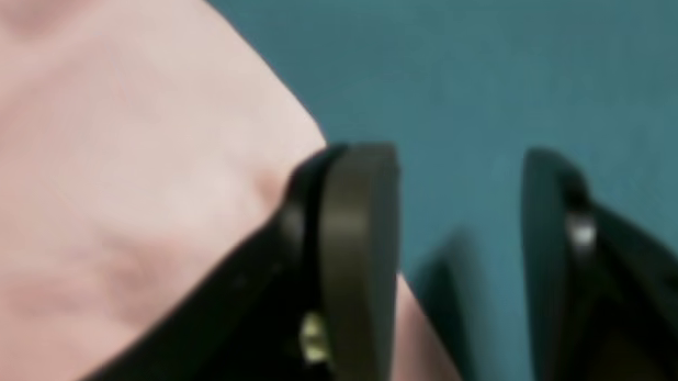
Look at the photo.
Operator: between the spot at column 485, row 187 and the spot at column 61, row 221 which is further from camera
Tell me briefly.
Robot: The spot at column 61, row 221.
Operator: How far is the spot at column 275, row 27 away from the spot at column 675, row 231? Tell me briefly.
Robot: I'd say 11 centimeters.
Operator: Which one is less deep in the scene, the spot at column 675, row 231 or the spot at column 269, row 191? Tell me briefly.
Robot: Looks like the spot at column 675, row 231.
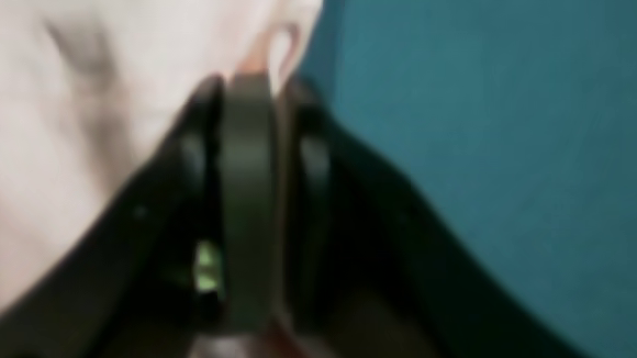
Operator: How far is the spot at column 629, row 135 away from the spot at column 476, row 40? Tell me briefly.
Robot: I'd say 3 centimeters.
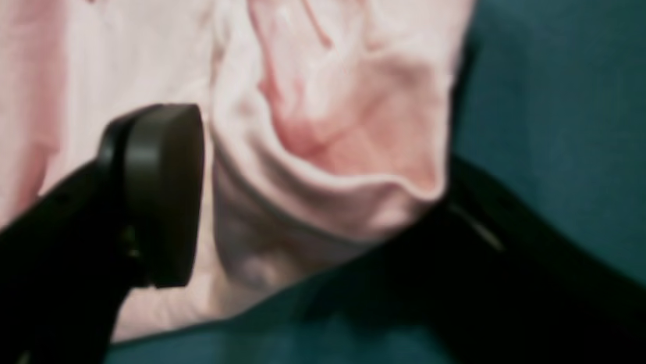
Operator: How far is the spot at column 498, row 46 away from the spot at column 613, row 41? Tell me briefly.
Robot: I'd say 2 centimeters.
